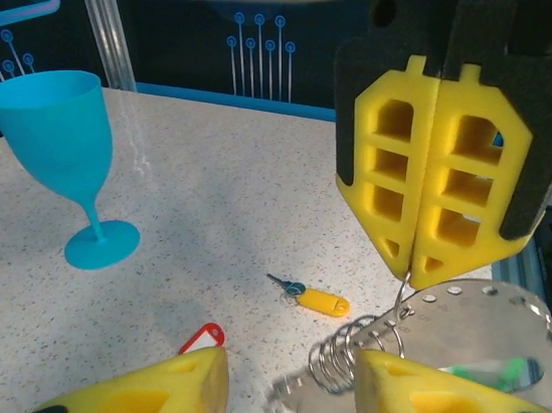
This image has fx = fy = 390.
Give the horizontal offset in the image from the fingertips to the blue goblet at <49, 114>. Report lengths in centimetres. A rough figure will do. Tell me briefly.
Maybe 18 cm to the left.
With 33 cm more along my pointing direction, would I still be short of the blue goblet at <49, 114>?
no
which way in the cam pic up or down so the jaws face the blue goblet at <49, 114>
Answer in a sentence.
Camera frame says up.
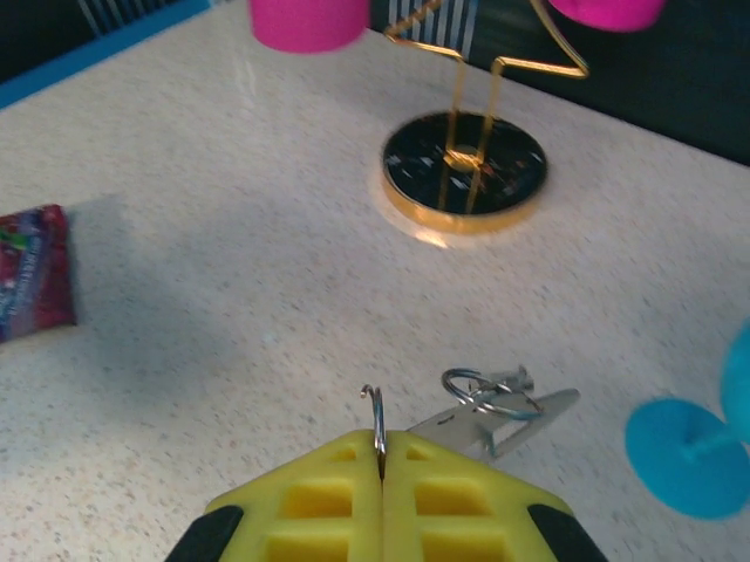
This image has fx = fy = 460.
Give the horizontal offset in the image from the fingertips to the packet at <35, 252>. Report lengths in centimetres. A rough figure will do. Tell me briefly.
Maybe 28 cm to the left.
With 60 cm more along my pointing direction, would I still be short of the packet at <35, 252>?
no
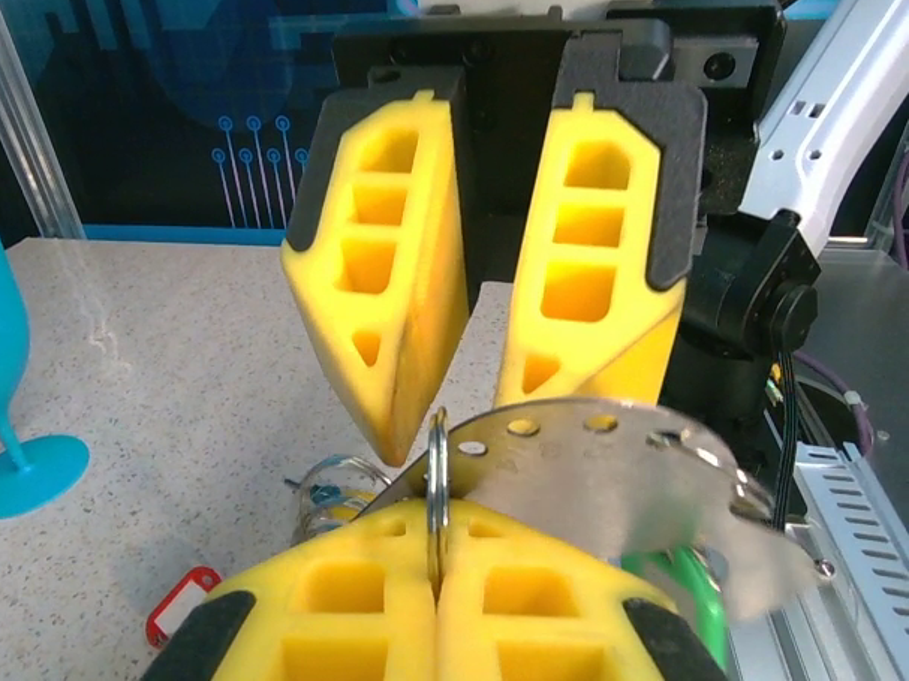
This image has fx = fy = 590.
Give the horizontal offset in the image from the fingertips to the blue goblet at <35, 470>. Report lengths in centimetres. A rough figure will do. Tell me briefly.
Maybe 27 cm to the left.
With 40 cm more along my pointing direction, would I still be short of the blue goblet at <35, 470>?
no
